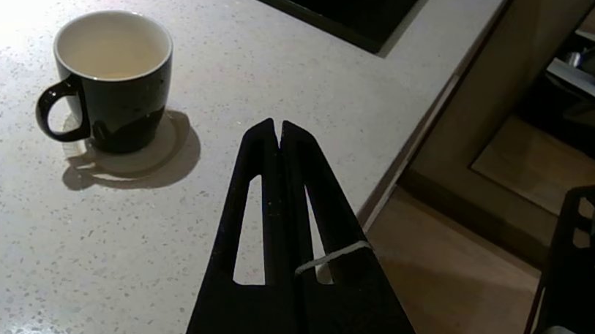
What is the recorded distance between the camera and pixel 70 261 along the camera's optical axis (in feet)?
1.103

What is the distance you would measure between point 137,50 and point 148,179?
0.110m

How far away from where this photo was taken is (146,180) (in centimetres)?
39.7

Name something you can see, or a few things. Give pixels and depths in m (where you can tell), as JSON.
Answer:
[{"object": "thin white string", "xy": [332, 255]}, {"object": "black cup", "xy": [111, 86], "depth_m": 0.333}]

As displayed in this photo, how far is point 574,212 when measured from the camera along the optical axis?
1.850ft

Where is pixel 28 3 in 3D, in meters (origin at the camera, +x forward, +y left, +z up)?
(0.511, 0.311, 0.190)

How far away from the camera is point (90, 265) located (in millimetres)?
338

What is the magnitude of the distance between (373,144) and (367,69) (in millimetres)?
116

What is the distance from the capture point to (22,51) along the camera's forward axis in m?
0.462

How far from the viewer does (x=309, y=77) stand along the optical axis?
1.735ft

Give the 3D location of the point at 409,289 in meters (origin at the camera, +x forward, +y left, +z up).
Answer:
(1.298, -0.289, -0.320)

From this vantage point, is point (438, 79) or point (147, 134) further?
point (438, 79)

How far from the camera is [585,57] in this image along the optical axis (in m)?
1.919

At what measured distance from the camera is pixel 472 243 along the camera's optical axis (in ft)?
4.764

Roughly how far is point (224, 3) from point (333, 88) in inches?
7.39

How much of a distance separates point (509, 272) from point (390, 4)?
41.00 inches

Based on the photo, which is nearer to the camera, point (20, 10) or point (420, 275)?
point (20, 10)

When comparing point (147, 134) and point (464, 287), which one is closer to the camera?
point (147, 134)
